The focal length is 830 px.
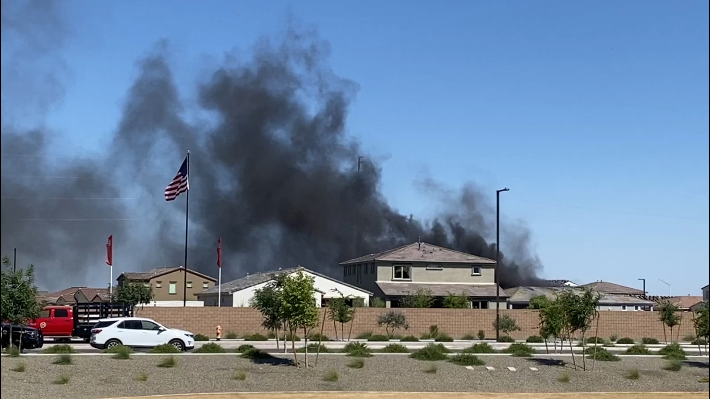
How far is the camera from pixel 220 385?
86.9 ft

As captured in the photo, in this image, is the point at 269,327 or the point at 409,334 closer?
the point at 269,327

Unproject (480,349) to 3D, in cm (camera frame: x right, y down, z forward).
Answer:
(567, 675, 3722)

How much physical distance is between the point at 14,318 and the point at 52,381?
8222mm

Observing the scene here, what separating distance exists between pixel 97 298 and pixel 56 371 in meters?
39.0

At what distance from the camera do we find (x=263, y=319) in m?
49.5

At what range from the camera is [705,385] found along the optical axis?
2930cm

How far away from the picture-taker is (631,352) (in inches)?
1495

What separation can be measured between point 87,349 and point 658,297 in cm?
5857

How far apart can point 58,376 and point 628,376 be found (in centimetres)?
1997

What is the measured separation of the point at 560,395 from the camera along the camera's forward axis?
26547 mm

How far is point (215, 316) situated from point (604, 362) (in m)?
23.8

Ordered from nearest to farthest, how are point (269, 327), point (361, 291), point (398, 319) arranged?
1. point (269, 327)
2. point (398, 319)
3. point (361, 291)

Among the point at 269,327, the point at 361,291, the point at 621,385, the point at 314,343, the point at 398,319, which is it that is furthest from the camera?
the point at 361,291

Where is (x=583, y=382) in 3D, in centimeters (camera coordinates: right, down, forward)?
(808, 648, 2925)

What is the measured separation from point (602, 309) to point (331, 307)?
39499mm

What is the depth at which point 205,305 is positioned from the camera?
7419cm

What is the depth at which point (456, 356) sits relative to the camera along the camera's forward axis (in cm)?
3272

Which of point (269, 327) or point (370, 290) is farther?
point (370, 290)

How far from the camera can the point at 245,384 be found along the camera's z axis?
26.8 meters

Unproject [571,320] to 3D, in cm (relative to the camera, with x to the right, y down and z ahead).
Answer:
(889, 496, 3388)

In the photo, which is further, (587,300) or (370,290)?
(370,290)

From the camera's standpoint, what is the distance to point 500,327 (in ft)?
170
